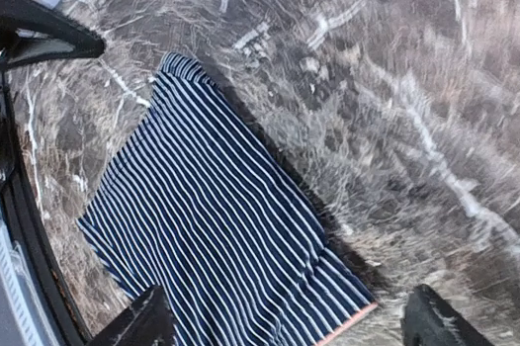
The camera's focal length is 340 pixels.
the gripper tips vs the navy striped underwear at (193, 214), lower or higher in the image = lower
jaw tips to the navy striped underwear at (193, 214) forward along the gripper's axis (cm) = 15
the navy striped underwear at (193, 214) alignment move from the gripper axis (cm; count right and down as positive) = (-8, 7)
